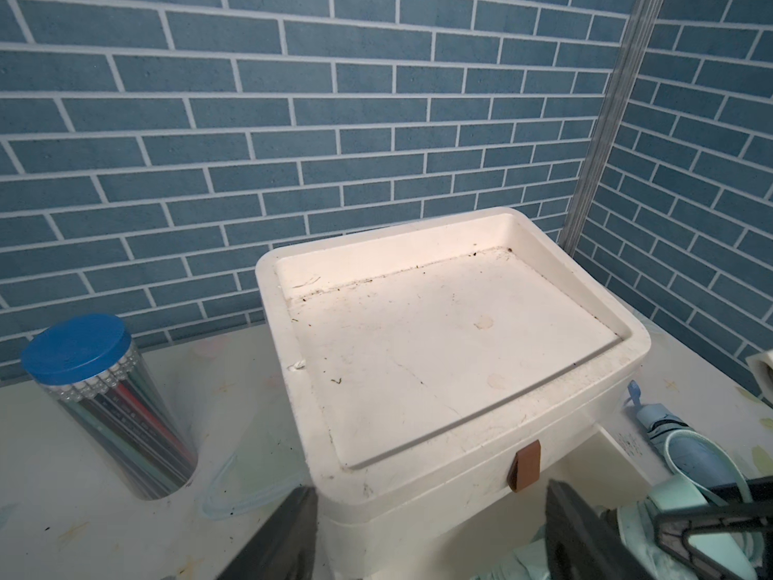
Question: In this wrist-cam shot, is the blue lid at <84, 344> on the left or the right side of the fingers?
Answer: left

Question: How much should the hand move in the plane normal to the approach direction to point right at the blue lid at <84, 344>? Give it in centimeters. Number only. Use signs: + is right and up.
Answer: (-29.1, -8.3)

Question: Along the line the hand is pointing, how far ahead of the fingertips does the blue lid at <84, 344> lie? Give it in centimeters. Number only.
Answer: 18.2

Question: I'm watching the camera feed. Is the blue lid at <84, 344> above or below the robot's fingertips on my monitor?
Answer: above

